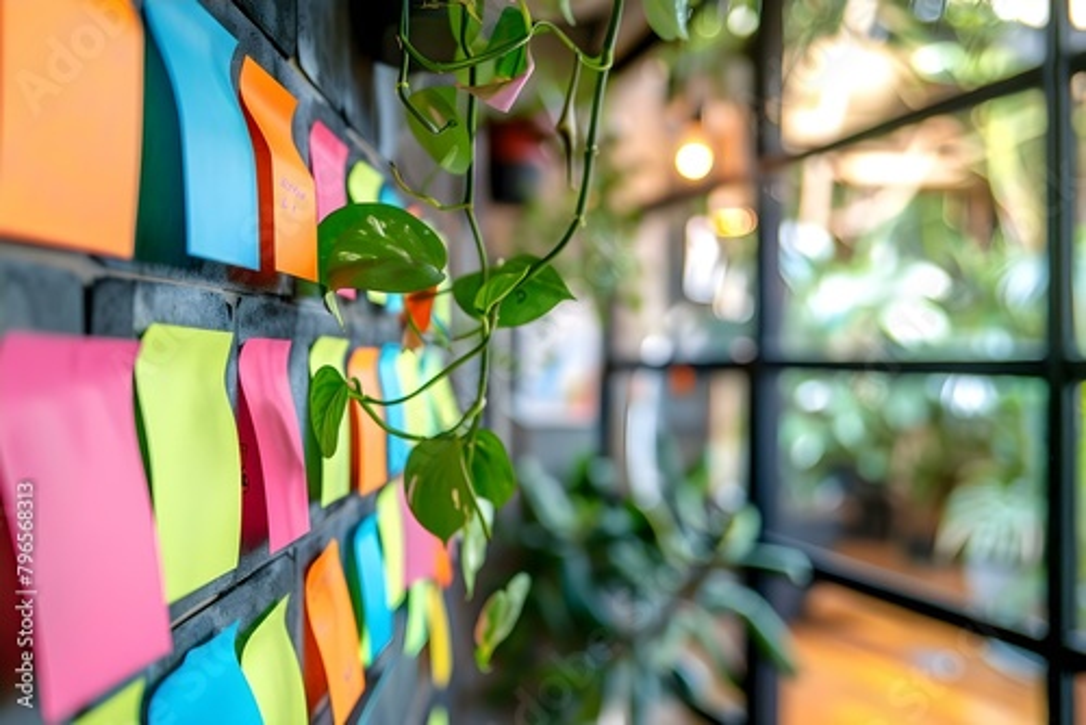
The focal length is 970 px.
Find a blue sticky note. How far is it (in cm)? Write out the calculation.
Position in the image: (370, 591)
Edges: (365, 519), (374, 658)
Apparent size = √((374 − 365)² + (658 − 519)²) = 139 px
Actual size ≈ 6.5 cm
Distance = focal length × actual size ÷ apparent size = 970 × 6.5 ÷ 139 = 45.4 cm
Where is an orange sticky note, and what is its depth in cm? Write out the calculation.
Position in the image: (281, 176)
Edges: (255, 61), (302, 278)
Apparent size = √((302 − 255)² + (278 − 61)²) = 222 px
Actual size ≈ 8.0 cm
Distance = focal length × actual size ÷ apparent size = 970 × 8.0 ÷ 222 = 35.0 cm
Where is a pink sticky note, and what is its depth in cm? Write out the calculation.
Position in the image: (270, 448)
Edges: (261, 339), (276, 550)
Apparent size = √((276 − 261)² + (550 − 339)²) = 212 px
Actual size ≈ 7.6 cm
Distance = focal length × actual size ÷ apparent size = 970 × 7.6 ÷ 212 = 34.8 cm
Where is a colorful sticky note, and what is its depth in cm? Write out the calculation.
Position in the image: (190, 452)
Edges: (181, 328), (200, 584)
Apparent size = √((200 − 181)² + (584 − 328)²) = 257 px
Actual size ≈ 7.8 cm
Distance = focal length × actual size ÷ apparent size = 970 × 7.8 ÷ 257 = 29.4 cm
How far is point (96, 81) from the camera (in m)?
0.250
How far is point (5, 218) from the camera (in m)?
0.226
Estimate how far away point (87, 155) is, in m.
0.249
